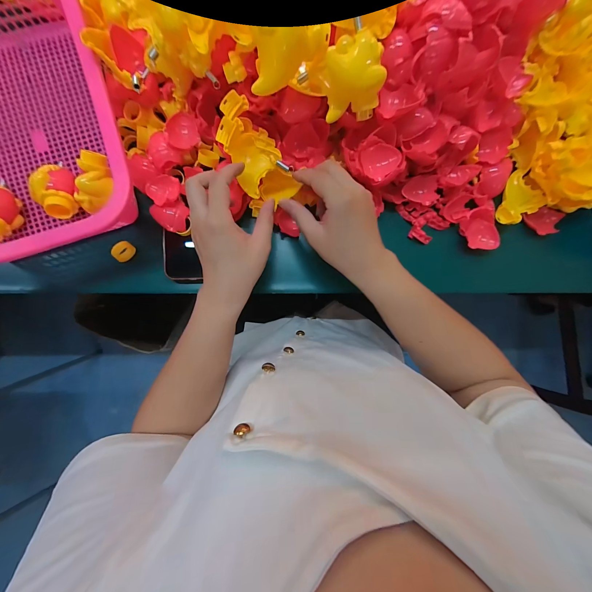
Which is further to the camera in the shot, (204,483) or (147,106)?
(147,106)

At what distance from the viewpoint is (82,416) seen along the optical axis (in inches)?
40.00

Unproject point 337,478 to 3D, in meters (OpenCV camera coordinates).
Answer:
(0.025, 0.109, 0.151)

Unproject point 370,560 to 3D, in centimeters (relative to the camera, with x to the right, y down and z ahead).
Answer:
(3.5, 12.7, 12.1)

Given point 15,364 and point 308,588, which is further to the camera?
point 15,364

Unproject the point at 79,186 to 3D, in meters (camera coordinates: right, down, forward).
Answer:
(-0.245, -0.125, 0.286)

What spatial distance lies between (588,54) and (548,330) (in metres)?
1.083

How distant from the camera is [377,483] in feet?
0.485

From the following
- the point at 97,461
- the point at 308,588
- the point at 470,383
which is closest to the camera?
the point at 308,588

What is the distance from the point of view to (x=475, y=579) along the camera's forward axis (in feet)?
0.390

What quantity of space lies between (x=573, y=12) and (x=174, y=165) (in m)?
0.477

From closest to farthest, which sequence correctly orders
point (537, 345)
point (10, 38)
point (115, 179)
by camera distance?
point (115, 179) < point (10, 38) < point (537, 345)

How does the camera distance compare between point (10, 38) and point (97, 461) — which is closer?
point (97, 461)

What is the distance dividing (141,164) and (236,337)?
28.3 centimetres

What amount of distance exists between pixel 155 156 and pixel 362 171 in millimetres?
247

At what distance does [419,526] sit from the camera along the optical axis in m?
0.132

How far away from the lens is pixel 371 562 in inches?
4.73

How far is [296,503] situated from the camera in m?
0.143

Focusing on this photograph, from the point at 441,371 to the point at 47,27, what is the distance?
0.655 meters

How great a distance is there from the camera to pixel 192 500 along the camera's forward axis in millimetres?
170

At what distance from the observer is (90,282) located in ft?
1.230

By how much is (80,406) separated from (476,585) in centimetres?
134.0

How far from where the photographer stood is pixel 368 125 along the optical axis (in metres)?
0.284
